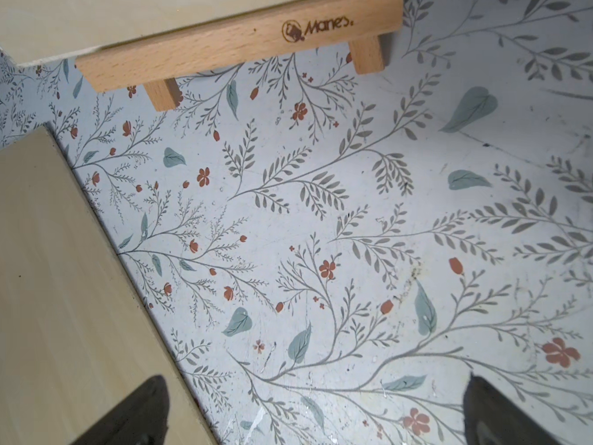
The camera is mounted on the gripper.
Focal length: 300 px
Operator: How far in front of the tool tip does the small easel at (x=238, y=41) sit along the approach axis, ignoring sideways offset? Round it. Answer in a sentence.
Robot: Moving straight along its axis, the tool tip reaches the level of the small easel at (x=238, y=41) after 13 cm.
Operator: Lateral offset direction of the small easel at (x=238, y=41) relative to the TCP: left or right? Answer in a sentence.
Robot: Compared with the jaws, the small easel at (x=238, y=41) is off to the left.
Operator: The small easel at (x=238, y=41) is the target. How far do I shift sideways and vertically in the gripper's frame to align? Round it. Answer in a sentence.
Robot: Aligning the claw with the small easel at (x=238, y=41) in the gripper frame takes 5 cm left and 10 cm up.
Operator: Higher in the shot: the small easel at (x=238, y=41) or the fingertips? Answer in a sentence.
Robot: The small easel at (x=238, y=41) is higher in the shot.
